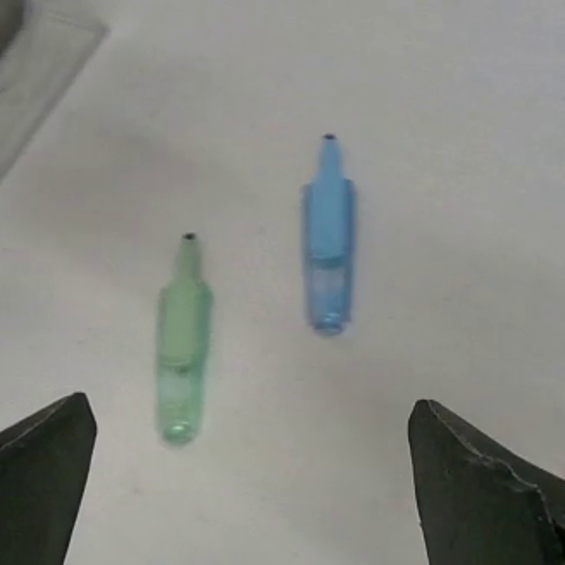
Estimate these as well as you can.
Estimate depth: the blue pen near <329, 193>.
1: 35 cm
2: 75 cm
1
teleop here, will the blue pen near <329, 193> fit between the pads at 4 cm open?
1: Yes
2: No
1
